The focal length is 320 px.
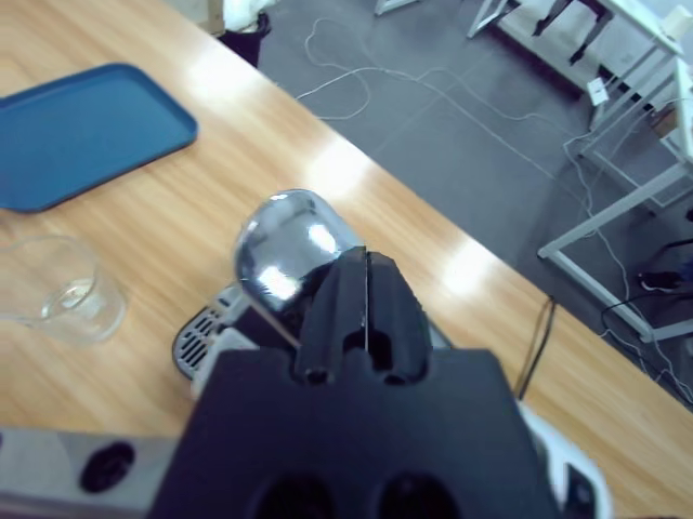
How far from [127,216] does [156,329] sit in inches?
5.24

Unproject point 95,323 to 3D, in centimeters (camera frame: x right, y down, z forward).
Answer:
(-23.9, 4.5, 29.3)

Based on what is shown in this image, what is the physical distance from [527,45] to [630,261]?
2090 mm

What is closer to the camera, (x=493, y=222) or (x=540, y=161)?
(x=493, y=222)

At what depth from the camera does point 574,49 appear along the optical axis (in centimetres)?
288.3

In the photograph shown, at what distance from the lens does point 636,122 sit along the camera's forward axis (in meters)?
2.803

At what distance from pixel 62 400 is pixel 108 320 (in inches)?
2.90

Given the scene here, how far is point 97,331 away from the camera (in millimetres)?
291

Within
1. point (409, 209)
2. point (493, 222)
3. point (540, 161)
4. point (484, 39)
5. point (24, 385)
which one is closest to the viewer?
point (24, 385)

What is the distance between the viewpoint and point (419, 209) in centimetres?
49.8

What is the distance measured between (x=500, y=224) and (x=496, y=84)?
1.365 metres

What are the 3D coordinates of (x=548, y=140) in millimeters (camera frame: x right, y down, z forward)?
(1357, -953, 2254)

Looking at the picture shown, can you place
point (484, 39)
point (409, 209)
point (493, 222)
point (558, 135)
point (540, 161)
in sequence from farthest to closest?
point (484, 39) > point (558, 135) > point (540, 161) > point (493, 222) > point (409, 209)

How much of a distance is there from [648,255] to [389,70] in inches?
79.36

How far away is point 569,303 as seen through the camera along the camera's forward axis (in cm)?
158.5

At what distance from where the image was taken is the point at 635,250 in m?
1.995

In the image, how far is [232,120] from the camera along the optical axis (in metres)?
0.450

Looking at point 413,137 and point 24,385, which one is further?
point 413,137

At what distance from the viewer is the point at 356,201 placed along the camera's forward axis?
1.513 feet

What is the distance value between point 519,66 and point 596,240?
1.707 meters

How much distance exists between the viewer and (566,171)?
84.42 inches

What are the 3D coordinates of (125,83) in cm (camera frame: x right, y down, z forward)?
(-30.4, -25.2, 41.6)

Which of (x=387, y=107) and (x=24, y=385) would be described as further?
(x=387, y=107)
